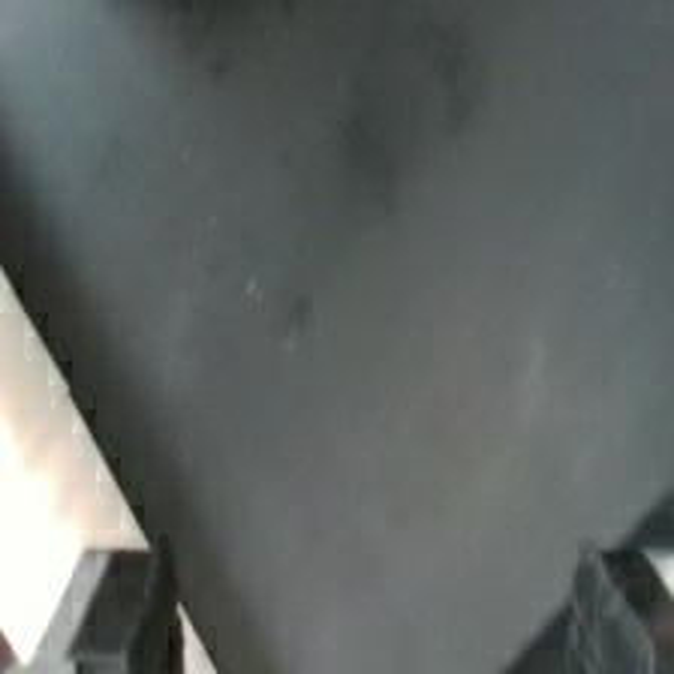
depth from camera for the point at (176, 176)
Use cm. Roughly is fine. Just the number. 14
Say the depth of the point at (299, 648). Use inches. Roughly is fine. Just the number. 6
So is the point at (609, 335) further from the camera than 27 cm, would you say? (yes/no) no
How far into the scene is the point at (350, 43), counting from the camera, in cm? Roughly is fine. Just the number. 13
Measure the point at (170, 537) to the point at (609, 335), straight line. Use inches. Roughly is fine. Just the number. 6
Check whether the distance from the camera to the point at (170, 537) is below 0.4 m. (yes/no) yes
